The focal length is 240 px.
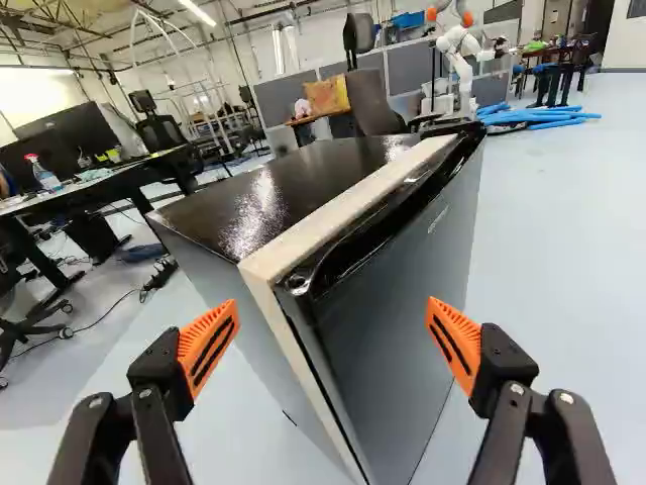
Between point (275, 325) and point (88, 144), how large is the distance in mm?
2058

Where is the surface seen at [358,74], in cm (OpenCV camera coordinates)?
(14.5, -102.5, 136.6)

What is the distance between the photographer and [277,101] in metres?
3.060

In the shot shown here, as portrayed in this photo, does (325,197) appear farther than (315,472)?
No

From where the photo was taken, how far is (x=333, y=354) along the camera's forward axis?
0.689ft

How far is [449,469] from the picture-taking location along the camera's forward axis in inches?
25.16

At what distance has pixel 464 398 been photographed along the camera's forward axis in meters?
0.776

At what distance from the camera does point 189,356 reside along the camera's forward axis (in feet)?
0.399

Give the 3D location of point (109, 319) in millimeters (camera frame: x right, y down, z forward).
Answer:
(-1450, 431, 1531)

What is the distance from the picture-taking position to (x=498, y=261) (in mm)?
1255

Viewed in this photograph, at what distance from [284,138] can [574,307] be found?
11.604 feet

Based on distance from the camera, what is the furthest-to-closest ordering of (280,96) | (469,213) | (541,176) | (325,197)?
1. (280,96)
2. (541,176)
3. (469,213)
4. (325,197)

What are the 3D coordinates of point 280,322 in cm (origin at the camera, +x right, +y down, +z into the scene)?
(-5.1, 6.6, 22.9)

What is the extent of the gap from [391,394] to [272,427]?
2.226 feet

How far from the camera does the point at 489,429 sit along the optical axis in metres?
0.091

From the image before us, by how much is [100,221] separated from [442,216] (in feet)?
11.043

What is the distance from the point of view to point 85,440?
84 millimetres

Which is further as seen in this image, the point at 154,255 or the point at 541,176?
the point at 154,255

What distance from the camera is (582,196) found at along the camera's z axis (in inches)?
61.87

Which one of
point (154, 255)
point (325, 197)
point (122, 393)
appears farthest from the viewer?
point (154, 255)

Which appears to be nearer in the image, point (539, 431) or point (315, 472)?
point (539, 431)

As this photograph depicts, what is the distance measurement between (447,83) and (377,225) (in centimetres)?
371.4

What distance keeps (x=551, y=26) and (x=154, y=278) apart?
1149.4 cm
